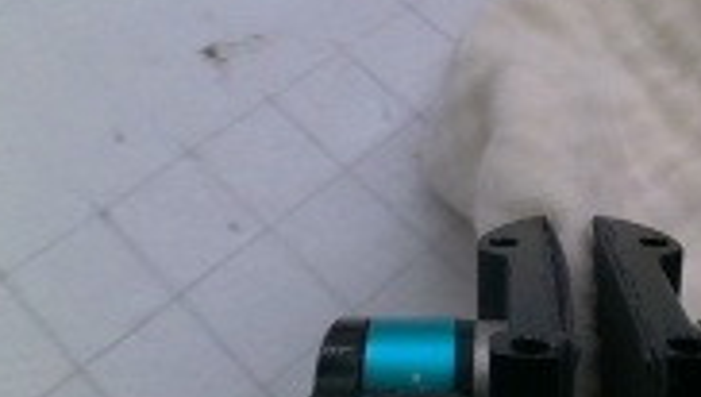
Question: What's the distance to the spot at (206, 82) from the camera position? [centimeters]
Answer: 18.1

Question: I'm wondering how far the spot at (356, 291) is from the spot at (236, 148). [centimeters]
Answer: 4.0

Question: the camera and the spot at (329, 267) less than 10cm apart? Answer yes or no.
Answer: no

